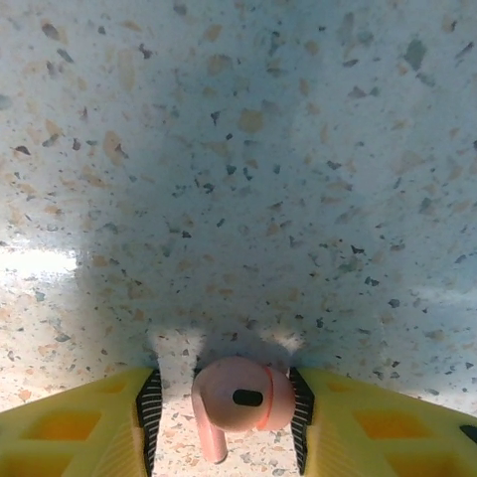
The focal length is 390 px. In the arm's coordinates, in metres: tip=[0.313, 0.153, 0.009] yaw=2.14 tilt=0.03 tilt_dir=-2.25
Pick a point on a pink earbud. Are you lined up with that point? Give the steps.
Pink earbud: pixel (239, 395)
Where the gripper would land: (223, 386)
Offset right in the picture ≈ 0.003 m
Offset up in the picture ≈ 0.009 m (measured in the arm's xy plane; from this camera angle, the point appears below the landing spot)
Picture right, in the arm's axes = (cos(yaw), sin(yaw)) = (cos(2.14), sin(2.14)) = (-0.539, 0.842)
Picture up, in the arm's axes = (-sin(yaw), cos(yaw)) = (-0.842, -0.539)
Move = offset right * picture right + offset up * picture up = 0.003 * (-0.539, 0.842) + 0.009 * (-0.842, -0.539) = (-0.009, -0.002) m
Target = tip + move = (0.313, 0.153) + (-0.009, -0.002) = (0.304, 0.151) m
Length of the move = sqrt((-0.009)^2 + (-0.002)^2) = 0.009 m
Lined up (within 0.02 m)? 0.009 < 0.02, so yes
